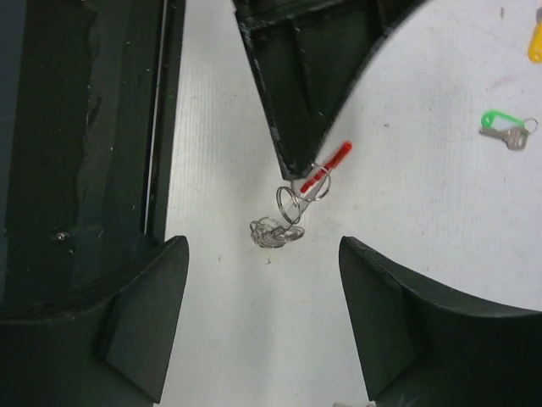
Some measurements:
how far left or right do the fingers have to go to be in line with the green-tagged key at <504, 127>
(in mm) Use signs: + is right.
+258
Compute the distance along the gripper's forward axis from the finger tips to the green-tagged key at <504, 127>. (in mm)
212
